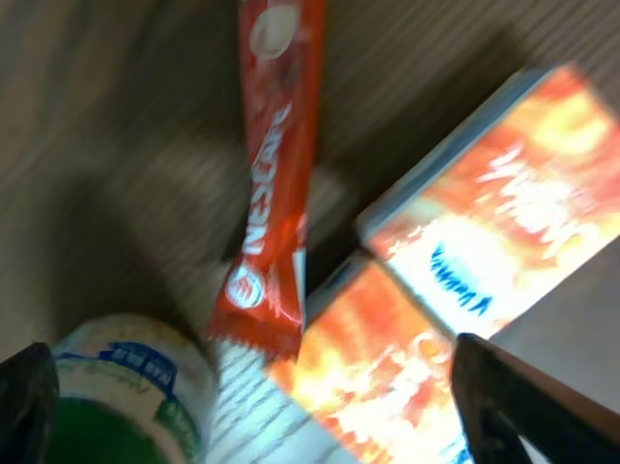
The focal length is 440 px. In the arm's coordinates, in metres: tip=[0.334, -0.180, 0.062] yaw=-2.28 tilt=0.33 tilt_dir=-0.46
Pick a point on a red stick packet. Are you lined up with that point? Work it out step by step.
Red stick packet: at (258, 309)
Going straight down, the gripper lands at: (255, 316)
Offset right in the image ~ 0.001 m
Offset up in the image ~ 0.002 m
Image right, in the arm's axes = (cos(yaw), sin(yaw)) = (cos(-2.28), sin(-2.28)) = (-0.651, -0.759)
Image up, in the arm's axes = (-sin(yaw), cos(yaw)) = (0.759, -0.651)
Move = offset right * image right + offset up * image up = 0.001 * (-0.651, -0.759) + 0.002 * (0.759, -0.651) = (0.001, -0.002) m
Goal = tip + move = (0.334, -0.180) + (0.001, -0.002) = (0.335, -0.182) m
Length of the move = sqrt(0.001**2 + (-0.002)**2) = 0.002 m
Lined up (within 0.02 m)? 0.002 < 0.02, so yes
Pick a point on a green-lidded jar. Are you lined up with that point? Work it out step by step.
Green-lidded jar: at (134, 373)
Going straight down, the gripper lands at: (255, 316)
Offset right in the image ~ -0.031 m
Offset up in the image ~ -0.010 m
Image right, in the arm's axes = (cos(yaw), sin(yaw)) = (cos(-2.28), sin(-2.28)) = (-0.651, -0.759)
Image up, in the arm's axes = (-sin(yaw), cos(yaw)) = (0.759, -0.651)
Move = offset right * image right + offset up * image up = -0.031 * (-0.651, -0.759) + (-0.010) * (0.759, -0.651) = (0.013, 0.030) m
Goal = tip + move = (0.334, -0.180) + (0.013, 0.030) = (0.347, -0.150) m
Length of the move = sqrt(0.013**2 + 0.030**2) = 0.033 m
Lined up (within 0.02 m)? 0.033 >= 0.02, so no
